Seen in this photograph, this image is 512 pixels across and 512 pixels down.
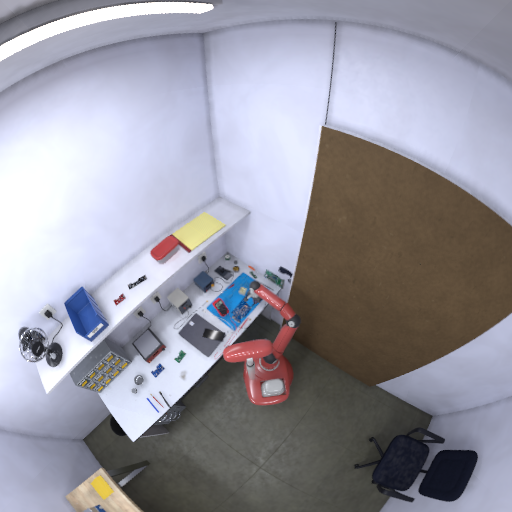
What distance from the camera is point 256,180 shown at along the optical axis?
1224 mm

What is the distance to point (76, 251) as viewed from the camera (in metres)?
0.84

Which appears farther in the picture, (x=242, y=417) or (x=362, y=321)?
(x=242, y=417)

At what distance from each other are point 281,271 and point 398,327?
0.93m

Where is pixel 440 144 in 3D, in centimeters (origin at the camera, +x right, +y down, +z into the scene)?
(63.8, -38.6, 49.6)

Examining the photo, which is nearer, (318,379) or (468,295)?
(468,295)

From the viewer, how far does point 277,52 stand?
0.63m

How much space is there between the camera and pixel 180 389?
4.066ft

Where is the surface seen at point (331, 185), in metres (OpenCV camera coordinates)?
(0.327, -0.305, 0.877)

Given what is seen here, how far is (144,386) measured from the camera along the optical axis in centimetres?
122.5

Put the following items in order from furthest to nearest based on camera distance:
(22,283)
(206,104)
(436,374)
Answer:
(436,374) → (206,104) → (22,283)

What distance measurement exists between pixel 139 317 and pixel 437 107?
2018 millimetres

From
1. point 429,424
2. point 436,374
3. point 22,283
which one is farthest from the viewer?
point 429,424

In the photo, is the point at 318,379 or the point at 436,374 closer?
the point at 436,374

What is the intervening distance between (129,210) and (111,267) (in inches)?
13.80

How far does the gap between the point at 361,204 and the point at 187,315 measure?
142.1 centimetres

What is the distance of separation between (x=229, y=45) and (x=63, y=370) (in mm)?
1813

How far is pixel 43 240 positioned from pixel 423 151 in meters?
1.59

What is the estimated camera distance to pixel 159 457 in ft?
4.39

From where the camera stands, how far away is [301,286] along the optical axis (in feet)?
4.96

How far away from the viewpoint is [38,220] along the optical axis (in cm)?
60.3

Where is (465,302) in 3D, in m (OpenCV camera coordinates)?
(0.989, 0.220, 0.681)

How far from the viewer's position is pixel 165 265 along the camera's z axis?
1147mm
